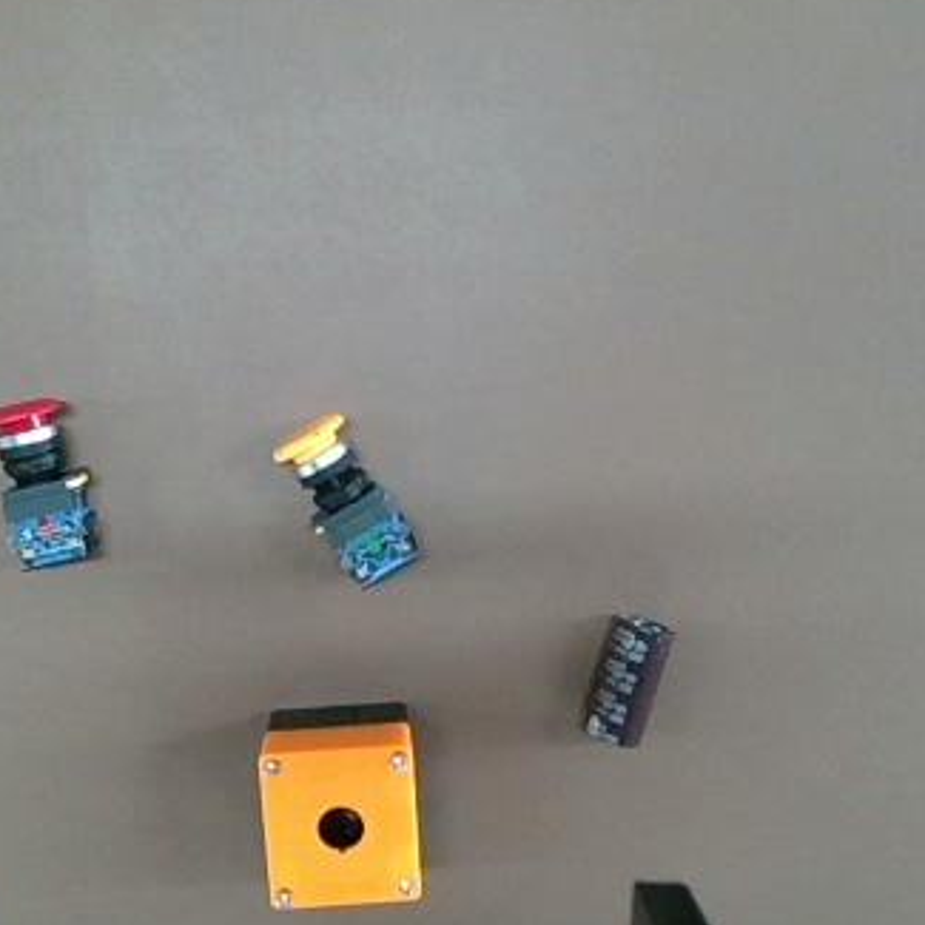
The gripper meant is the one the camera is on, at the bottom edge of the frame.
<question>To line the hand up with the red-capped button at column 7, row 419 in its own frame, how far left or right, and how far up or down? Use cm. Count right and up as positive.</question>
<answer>(-16.5, 6.0)</answer>
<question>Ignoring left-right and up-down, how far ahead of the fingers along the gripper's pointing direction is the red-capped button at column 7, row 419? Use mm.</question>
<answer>362</answer>
